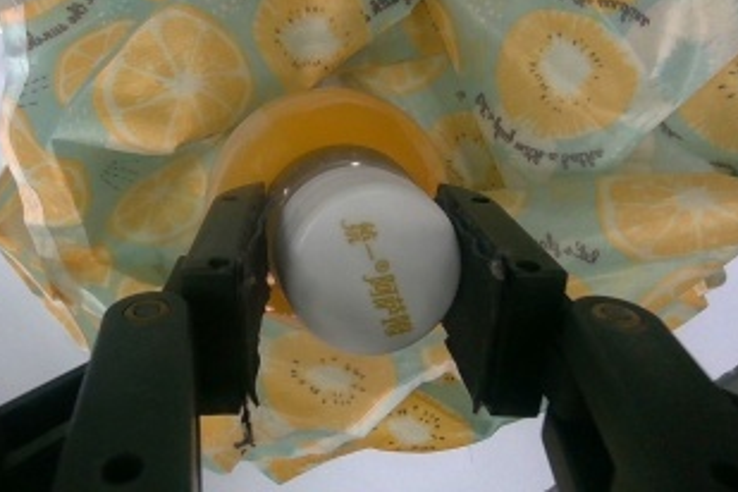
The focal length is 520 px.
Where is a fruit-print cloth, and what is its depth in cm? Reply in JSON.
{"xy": [572, 41], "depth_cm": 17.8}
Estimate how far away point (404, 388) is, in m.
0.190
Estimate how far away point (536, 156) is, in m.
0.189
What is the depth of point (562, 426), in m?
0.071
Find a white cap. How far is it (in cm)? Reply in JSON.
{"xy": [366, 254], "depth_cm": 8.8}
